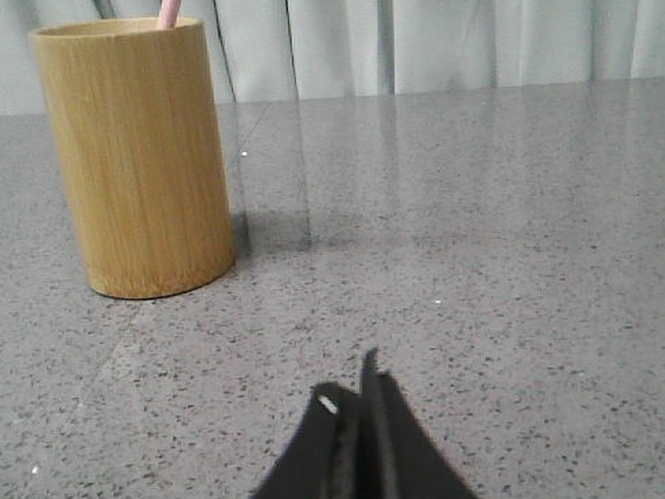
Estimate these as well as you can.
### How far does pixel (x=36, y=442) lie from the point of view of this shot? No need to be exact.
Roughly 25cm.

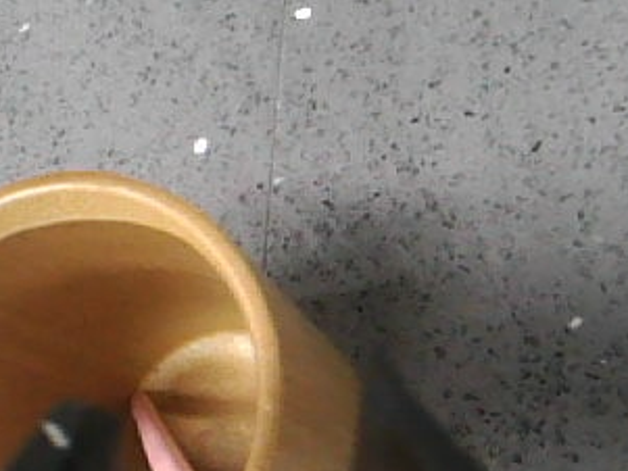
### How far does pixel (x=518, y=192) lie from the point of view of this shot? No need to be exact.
Roughly 30cm.

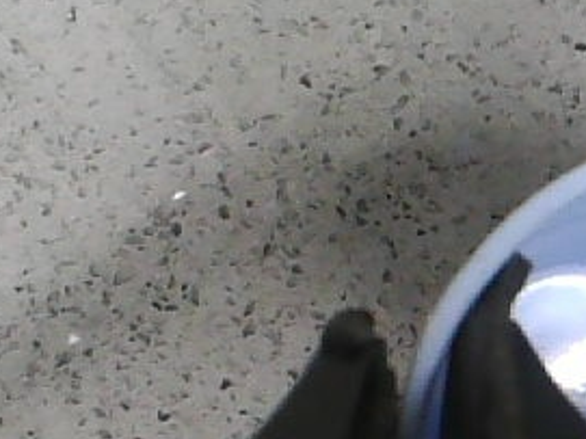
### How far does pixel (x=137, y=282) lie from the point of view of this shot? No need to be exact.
Roughly 23cm.

